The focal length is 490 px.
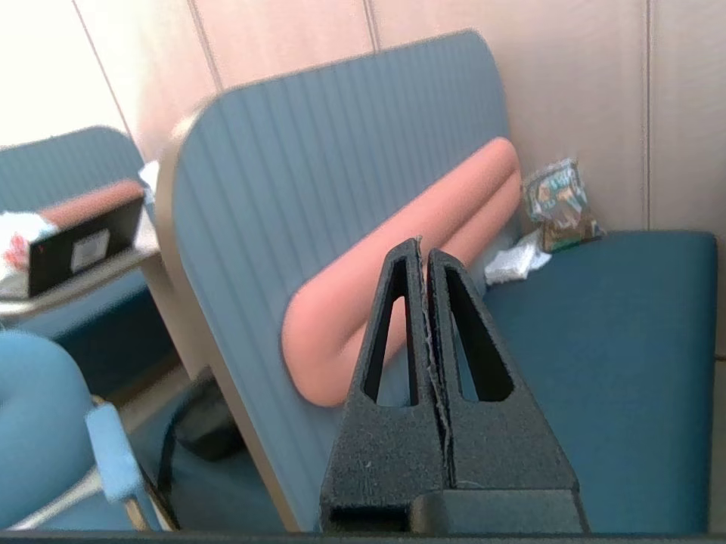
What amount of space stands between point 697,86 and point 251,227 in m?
1.197

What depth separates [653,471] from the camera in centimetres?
71.1

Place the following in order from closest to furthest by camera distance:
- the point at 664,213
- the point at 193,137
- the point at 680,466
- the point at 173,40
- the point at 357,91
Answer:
the point at 193,137 < the point at 680,466 < the point at 357,91 < the point at 664,213 < the point at 173,40

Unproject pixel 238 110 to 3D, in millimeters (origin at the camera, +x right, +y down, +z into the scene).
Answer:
(-159, -206, 632)

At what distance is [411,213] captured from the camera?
94.9 centimetres

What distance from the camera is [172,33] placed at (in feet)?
5.886

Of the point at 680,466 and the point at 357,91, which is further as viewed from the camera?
the point at 357,91

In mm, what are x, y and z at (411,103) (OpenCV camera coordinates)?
(98, -342, 998)

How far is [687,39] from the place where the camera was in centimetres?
117.3

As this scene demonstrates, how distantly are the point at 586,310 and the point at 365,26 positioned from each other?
1.025 metres

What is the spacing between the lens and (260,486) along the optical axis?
2.776 ft

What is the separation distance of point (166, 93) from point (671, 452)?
6.552ft

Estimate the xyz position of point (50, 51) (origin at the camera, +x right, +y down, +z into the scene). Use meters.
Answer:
(-1.339, -0.947, 2.128)

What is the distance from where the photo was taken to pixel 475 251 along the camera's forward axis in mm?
1134

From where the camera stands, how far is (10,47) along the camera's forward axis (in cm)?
224.4

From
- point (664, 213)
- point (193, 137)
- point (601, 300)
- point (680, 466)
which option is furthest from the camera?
point (664, 213)

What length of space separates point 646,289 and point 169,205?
41.21 inches

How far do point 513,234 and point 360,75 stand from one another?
0.785 meters

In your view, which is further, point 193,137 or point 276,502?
point 276,502

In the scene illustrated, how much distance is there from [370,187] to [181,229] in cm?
40.4

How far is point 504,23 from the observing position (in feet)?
4.421

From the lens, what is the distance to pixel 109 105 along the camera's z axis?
212.1cm
